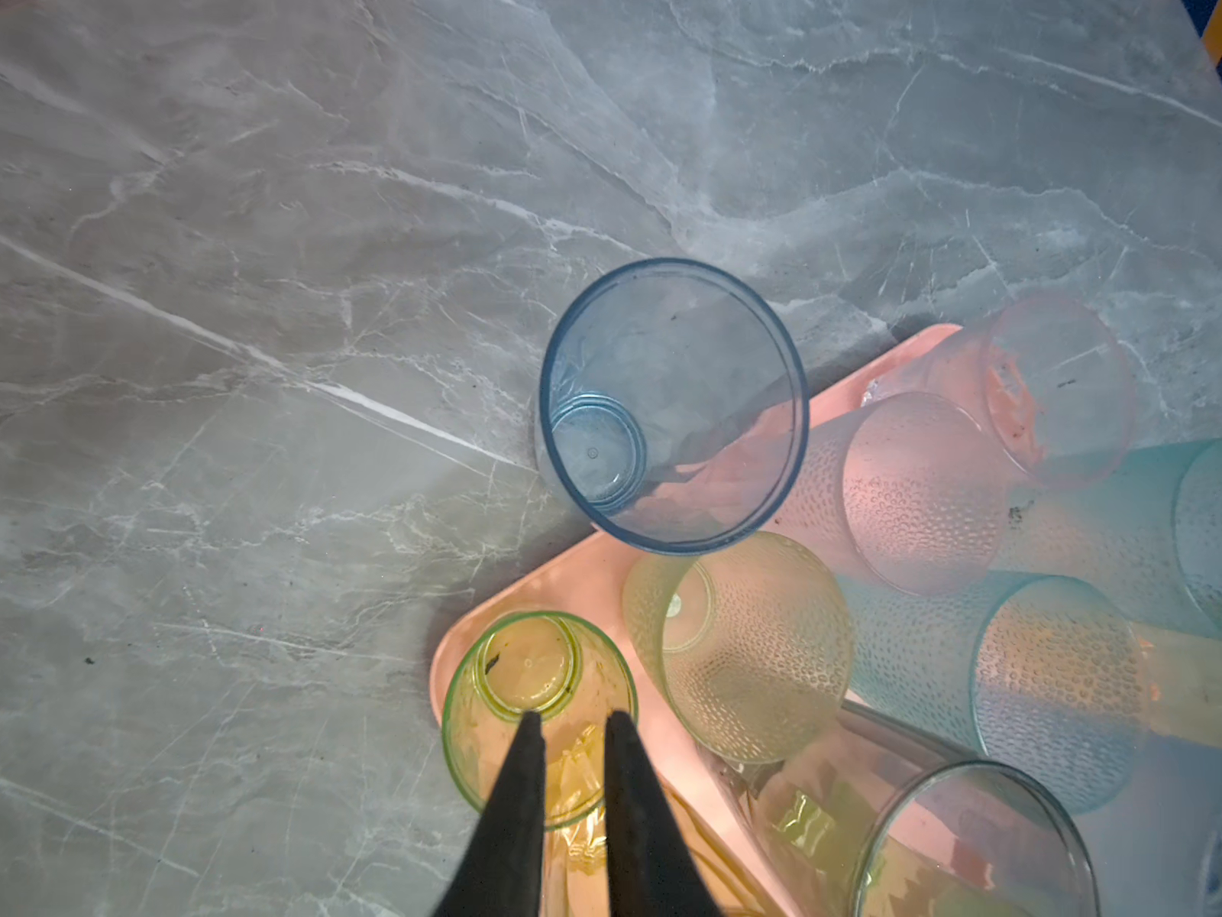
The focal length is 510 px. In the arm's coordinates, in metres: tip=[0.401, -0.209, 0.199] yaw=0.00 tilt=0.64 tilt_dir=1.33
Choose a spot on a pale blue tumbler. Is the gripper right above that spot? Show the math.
Pale blue tumbler: pixel (674, 313)
Spot straight below the gripper: (521, 607)
Error right in the picture: about 0.041 m
Error up in the picture: about 0.102 m
Picture right, in the arm's axes = (cos(yaw), sin(yaw)) = (cos(0.00), sin(0.00)) = (1.000, 0.000)
Picture up, in the arm's axes = (-sin(yaw), cos(yaw)) = (0.000, 1.000)
Move = error right * picture right + error up * picture up = 0.041 * (1.000, 0.000) + 0.102 * (0.000, 1.000) = (0.041, 0.102) m
New position = tip + move = (0.401, -0.209) + (0.041, 0.102) = (0.442, -0.107) m
Distance to move = sqrt(0.041^2 + 0.102^2) = 0.110 m
Lined up (within 0.02 m)? 0.110 >= 0.02, so no
